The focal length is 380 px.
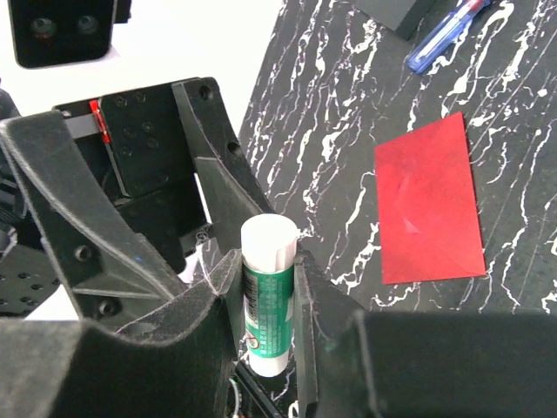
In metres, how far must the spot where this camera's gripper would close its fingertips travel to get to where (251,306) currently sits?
0.020

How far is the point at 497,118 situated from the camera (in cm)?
34.8

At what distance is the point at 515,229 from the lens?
0.317 metres

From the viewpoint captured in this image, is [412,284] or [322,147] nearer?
[412,284]

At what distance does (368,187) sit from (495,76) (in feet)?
0.570

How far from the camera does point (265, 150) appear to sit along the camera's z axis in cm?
64.7

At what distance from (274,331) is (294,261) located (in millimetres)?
39

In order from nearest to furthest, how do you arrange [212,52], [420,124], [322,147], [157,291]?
[157,291] → [420,124] → [322,147] → [212,52]

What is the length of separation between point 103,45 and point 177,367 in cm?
17.7

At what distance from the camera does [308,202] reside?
53.5cm

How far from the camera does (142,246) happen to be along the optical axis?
15.1 cm

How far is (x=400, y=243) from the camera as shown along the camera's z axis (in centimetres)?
40.2

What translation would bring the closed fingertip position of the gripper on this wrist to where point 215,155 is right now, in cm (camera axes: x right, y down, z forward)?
(-2.8, -4.6, 3.9)

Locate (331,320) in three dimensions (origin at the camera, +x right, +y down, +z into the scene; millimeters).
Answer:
(11, 23, 77)

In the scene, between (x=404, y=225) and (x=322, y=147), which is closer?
(x=404, y=225)

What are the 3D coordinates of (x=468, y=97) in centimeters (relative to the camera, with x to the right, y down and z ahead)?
(19.2, -11.2, 37.5)

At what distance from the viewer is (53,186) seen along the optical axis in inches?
5.73

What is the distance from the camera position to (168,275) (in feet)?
0.482

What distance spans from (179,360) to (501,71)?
1.332 ft

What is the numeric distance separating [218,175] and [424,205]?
26.9 centimetres

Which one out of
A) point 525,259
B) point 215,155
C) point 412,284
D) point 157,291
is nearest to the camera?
point 157,291

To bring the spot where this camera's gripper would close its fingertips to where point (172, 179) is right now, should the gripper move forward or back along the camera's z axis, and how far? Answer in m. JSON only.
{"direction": "forward", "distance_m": 0.053}

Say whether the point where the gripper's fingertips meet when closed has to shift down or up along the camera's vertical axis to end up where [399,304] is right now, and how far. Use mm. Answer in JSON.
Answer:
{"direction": "down", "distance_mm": 81}

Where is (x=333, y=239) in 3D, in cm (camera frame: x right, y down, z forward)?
(7.1, 3.9, 48.3)

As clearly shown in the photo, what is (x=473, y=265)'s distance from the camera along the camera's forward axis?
0.339 meters

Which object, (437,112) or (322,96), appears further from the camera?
(322,96)

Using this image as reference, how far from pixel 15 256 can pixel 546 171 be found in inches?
15.67
